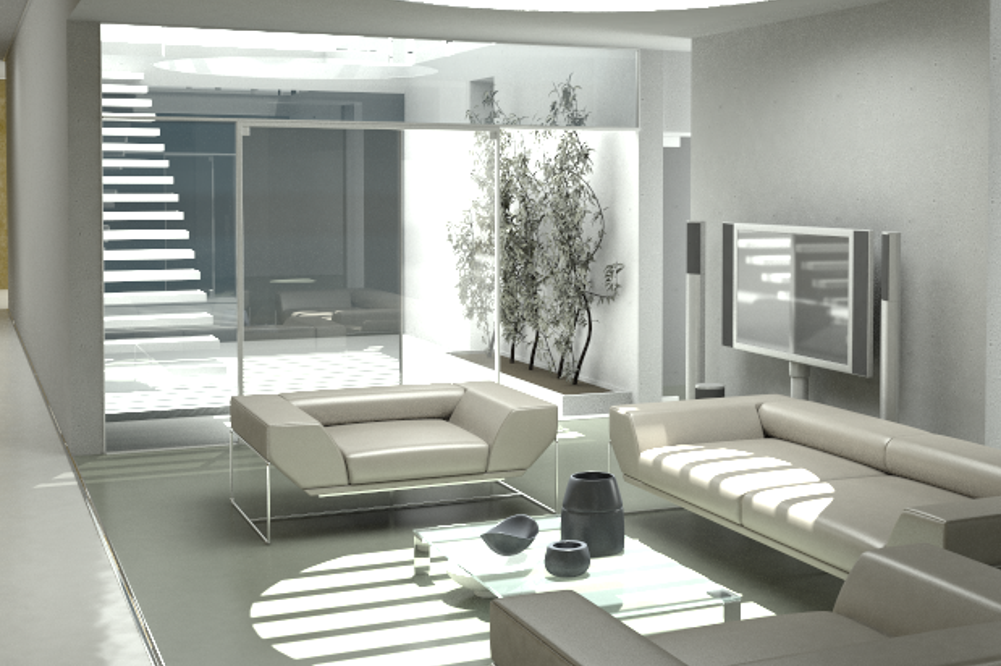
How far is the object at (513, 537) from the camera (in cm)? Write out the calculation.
Edges: (491, 550), (534, 520)
Actual size ≈ 21.2 cm
Size in the image = sqrt((534 - 491)^2 + (550 - 520)^2) = 52 px
Focal length ≈ 1430 px
Depth = focal length * actual size / size in the image = 1430 * 21.2 / 52 = 583.0 cm
